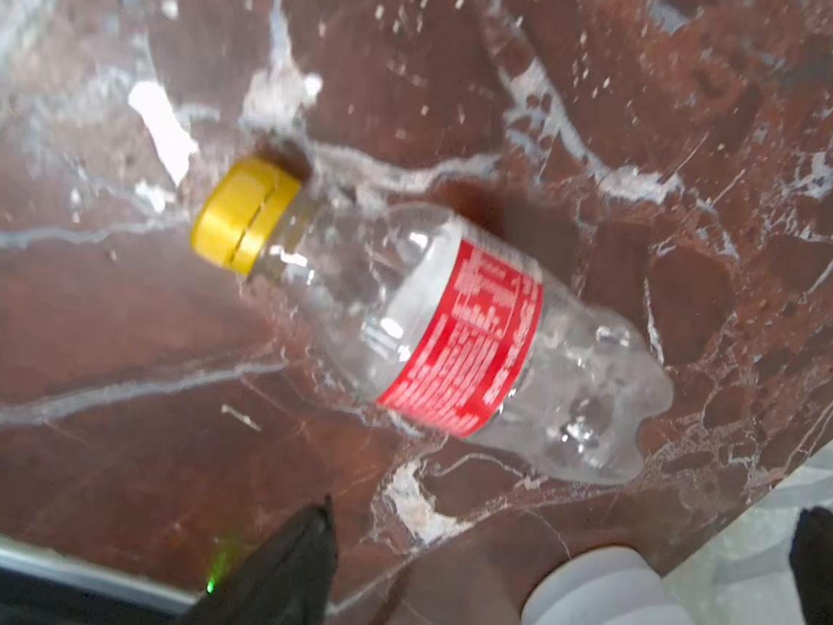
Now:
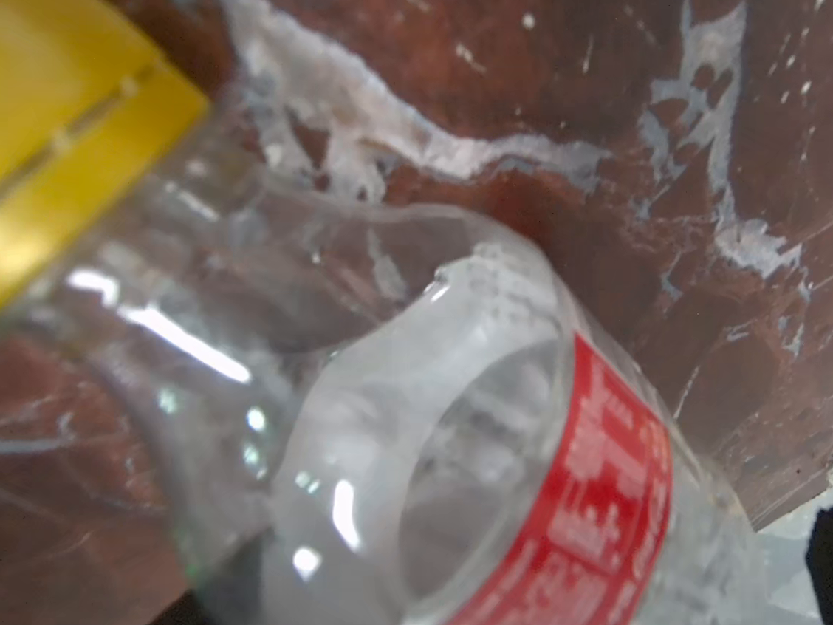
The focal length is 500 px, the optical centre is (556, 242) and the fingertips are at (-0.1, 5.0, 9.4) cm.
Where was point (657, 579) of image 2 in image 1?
[536, 347]
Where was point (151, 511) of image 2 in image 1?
[329, 407]
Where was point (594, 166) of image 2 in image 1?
[492, 165]
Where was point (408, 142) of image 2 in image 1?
[390, 180]
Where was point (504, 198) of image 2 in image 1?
[450, 195]
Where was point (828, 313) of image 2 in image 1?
[745, 218]
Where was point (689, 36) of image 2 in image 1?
[512, 85]
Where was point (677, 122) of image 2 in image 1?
[530, 128]
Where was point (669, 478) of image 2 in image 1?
[538, 304]
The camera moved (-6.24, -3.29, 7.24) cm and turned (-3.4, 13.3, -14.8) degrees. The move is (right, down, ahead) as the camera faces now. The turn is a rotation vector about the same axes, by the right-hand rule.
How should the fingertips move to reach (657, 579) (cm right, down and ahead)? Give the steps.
Match in image 1: (536, 347)
Lens distortion: small
Without the rotation = (536, 347) rotated by (3.4, -13.3, 14.8) degrees = (395, 296)
Parallax in y = 296 - 579 = -283 px
Pixels from centre = 296 - 242 = 54 px
Depth = (focal length * move down - pixels from centre * move ahead) / parallax = (500 * (-3.29) - 54 * 7.24) / (-283) = (-1645 - 390.96) / (-283) = -2035.96 / (-283) = 7.2 cm
Right of the camera ≈ 1.5 cm
Down from the camera ≈ 4.5 cm
Offset = (right, down, depth) - fingertips = (1.5, 4.5, 7.2) - (-0.1, 5.0, 9.4) = (1.6, -0.5, -2.2) cm
Between the fingers? maybe
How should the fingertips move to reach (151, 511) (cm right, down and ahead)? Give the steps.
Match in image 1: (329, 407)
Lens distortion: small
Without the rotation = (329, 407) rotated by (3.4, -13.3, 14.8) degrees = (137, 310)
Parallax in y = 310 - 511 = -201 px
Pixels from centre = 310 - 242 = 68 px
Depth = (focal length * move down - pixels from centre * move ahead) / parallax = (500 * (-3.29) - 68 * 7.24) / (-201) = (-1645 - 492.32) / (-201) = -2137.32 / (-201) = 10.6 cm
Right of the camera ≈ -8.6 cm
Down from the camera ≈ 5.3 cm
Offset = (right, down, depth) - fingertips = (-8.6, 5.3, 10.6) - (-0.1, 5.0, 9.4) = (-8.5, 0.3, 1.2) cm
Between the fingers? no
